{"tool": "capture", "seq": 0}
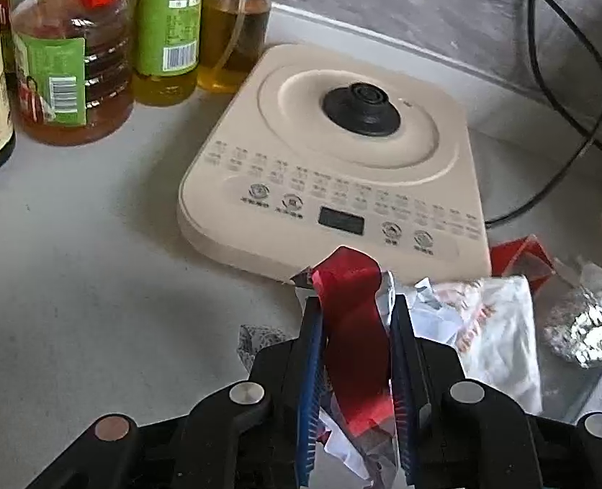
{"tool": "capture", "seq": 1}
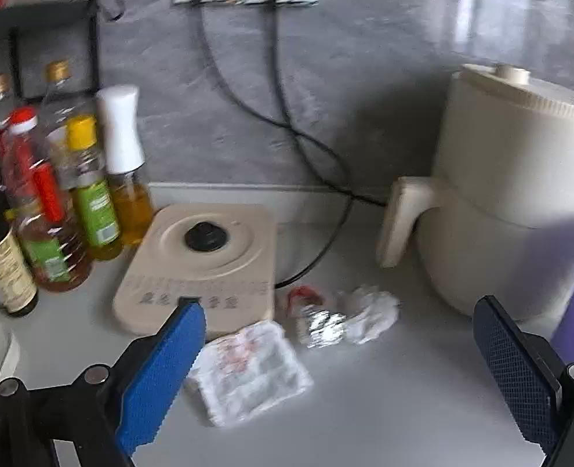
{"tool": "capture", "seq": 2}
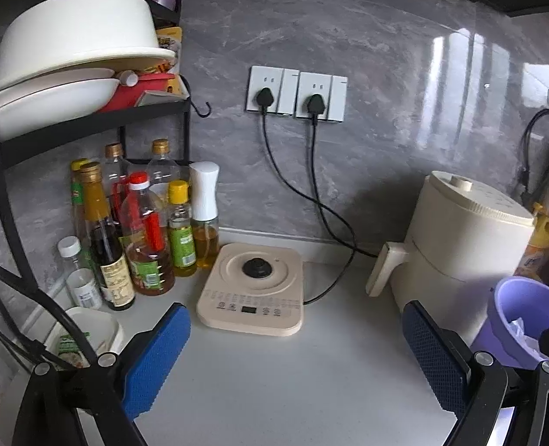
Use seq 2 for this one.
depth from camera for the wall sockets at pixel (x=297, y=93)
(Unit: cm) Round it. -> 44
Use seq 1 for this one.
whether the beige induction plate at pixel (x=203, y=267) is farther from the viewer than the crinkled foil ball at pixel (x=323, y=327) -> Yes
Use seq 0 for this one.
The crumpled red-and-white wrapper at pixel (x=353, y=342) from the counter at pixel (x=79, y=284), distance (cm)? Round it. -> 15
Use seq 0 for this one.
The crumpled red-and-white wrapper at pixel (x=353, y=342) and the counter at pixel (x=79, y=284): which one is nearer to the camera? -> crumpled red-and-white wrapper
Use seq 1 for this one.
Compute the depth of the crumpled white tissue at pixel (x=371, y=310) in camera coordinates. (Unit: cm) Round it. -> 35
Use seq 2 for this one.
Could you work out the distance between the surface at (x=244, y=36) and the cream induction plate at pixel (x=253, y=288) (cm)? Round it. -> 46
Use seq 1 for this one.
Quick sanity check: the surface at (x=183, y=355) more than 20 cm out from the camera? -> No
